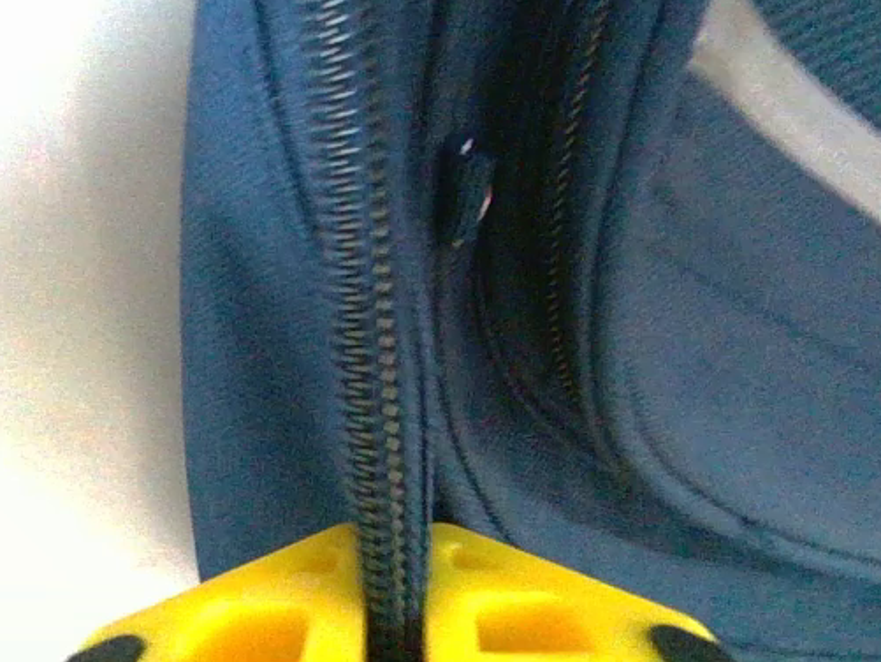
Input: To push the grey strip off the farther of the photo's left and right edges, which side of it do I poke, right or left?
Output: right
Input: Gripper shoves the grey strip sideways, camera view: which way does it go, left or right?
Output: right
